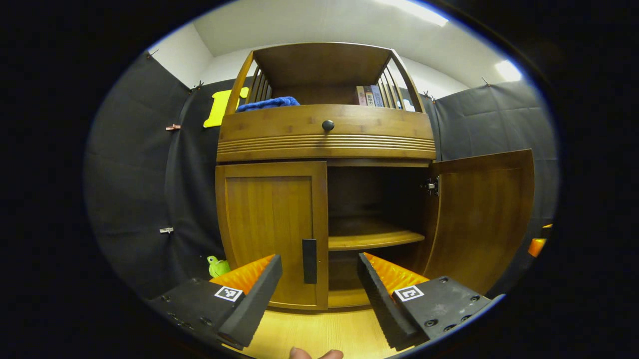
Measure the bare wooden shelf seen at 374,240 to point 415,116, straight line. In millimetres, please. about 391 millimetres
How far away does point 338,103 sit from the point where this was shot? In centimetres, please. about 75.7 centimetres
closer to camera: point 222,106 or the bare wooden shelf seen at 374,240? the bare wooden shelf seen at 374,240
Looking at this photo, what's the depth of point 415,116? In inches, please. about 13.4 inches
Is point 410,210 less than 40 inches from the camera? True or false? true
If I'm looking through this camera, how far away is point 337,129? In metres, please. about 0.348 metres
